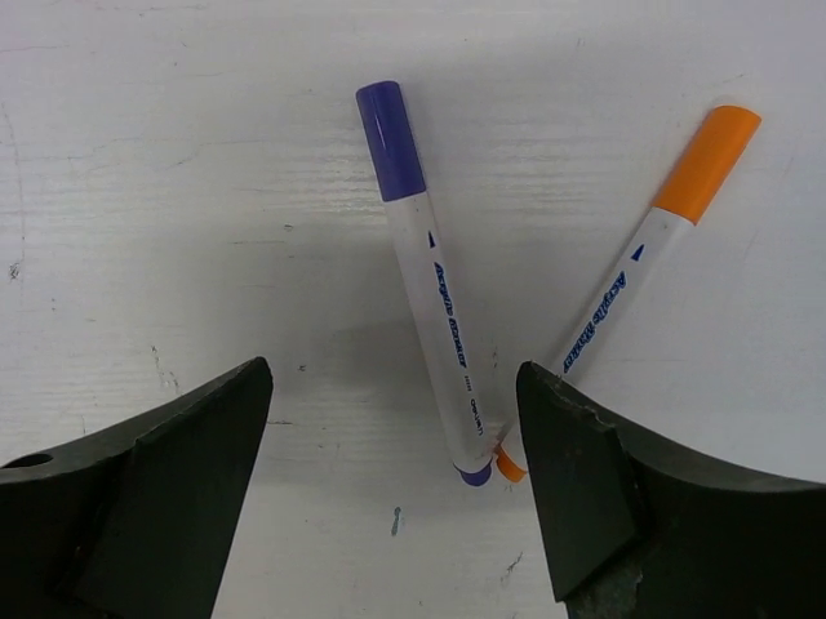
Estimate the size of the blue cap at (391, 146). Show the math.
True span: about 3.0 cm
Endpoints: (375, 84), (405, 196)
Apparent span = sqrt((405 - 375)^2 + (196 - 84)^2) = 116 px
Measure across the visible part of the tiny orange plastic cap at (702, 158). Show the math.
True span: about 1.2 cm
Endpoints: (687, 149), (727, 174)
Apparent span = sqrt((727 - 687)^2 + (174 - 149)^2) = 47 px
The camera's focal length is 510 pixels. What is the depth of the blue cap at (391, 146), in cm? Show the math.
Depth = focal length * true span / apparent span = 510 * 3.0 / 116 = 13.2 cm
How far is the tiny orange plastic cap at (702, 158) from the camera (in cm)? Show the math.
Depth = focal length * true span / apparent span = 510 * 1.2 / 47 = 13.0 cm
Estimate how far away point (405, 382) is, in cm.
16.3
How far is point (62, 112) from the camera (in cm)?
14.5
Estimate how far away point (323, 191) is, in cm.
14.7
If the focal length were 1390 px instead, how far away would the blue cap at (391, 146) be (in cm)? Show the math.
Depth = focal length * true span / apparent span = 1390 * 3.0 / 116 = 35.9 cm
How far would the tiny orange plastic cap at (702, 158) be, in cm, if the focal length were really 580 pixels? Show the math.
Depth = focal length * true span / apparent span = 580 * 1.2 / 47 = 14.8 cm
